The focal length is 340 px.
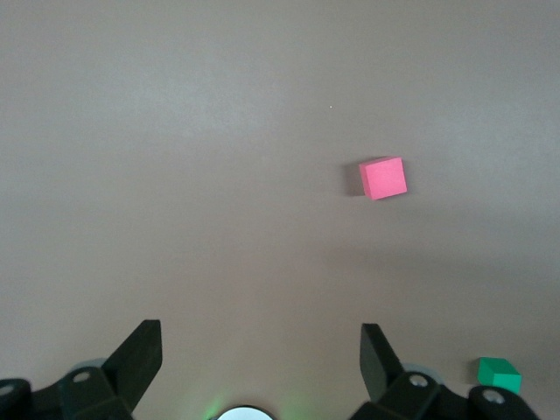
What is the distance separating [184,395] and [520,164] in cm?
81.2

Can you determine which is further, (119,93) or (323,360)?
(323,360)

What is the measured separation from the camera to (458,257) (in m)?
0.64

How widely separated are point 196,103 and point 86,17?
0.24 meters

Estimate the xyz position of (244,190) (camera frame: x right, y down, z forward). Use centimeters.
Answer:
(-7.2, -4.4, 63.7)

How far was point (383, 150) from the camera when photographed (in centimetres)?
60.9

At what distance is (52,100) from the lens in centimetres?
62.4

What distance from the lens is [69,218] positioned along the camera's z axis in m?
0.67

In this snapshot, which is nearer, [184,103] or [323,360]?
[184,103]

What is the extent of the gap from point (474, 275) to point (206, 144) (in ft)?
1.85

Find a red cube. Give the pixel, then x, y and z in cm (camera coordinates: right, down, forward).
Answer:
[383, 178], at (16.7, -5.9, 56.1)

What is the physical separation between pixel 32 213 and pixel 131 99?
309 mm

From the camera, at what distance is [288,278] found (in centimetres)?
66.7

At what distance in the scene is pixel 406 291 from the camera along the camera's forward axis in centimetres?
65.9

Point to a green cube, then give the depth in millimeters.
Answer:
(499,374), 629 millimeters

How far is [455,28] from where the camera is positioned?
563mm

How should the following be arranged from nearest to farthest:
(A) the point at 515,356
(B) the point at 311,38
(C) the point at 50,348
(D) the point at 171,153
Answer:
1. (B) the point at 311,38
2. (D) the point at 171,153
3. (A) the point at 515,356
4. (C) the point at 50,348

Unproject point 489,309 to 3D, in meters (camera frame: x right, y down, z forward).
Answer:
(0.404, 0.186, 0.656)

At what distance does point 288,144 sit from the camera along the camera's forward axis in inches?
24.27
